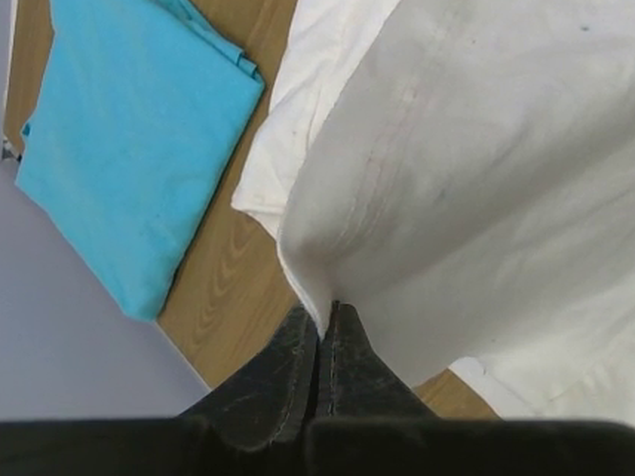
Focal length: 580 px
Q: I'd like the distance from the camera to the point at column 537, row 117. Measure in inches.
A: 7.5
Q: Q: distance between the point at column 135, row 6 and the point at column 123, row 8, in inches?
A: 0.6
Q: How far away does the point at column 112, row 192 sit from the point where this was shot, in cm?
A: 46.6
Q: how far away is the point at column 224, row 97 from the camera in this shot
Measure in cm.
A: 36.9
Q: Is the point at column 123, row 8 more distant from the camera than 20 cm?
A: Yes.
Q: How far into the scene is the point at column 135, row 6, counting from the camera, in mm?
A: 380
